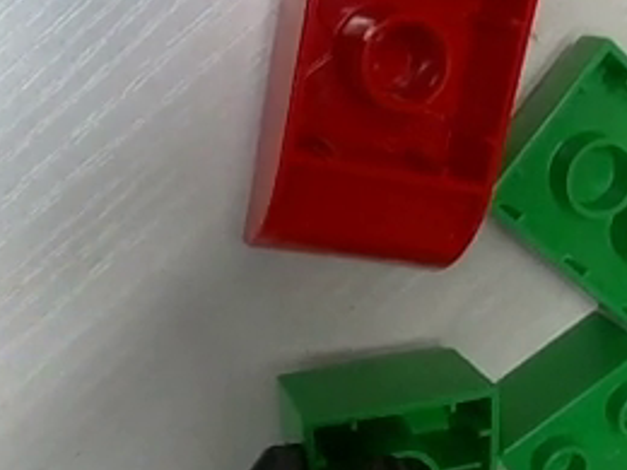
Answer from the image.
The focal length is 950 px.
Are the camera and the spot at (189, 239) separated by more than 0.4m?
No

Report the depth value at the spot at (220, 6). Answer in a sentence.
That's 0.146m.

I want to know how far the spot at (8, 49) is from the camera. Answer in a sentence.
That's 0.142m.

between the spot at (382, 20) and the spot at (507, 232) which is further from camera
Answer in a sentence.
The spot at (507, 232) lies farther out.

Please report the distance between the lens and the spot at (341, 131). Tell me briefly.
0.134m from the camera.

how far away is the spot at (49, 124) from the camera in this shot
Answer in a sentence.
It's roughly 0.145m from the lens.

